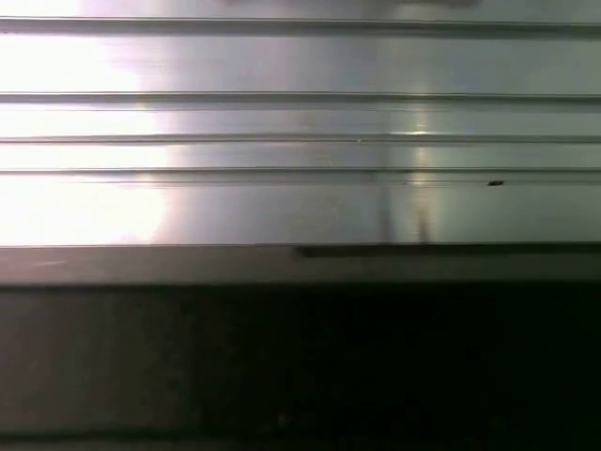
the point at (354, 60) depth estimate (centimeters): 19.7
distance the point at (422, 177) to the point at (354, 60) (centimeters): 7.3
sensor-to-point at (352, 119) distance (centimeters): 20.1
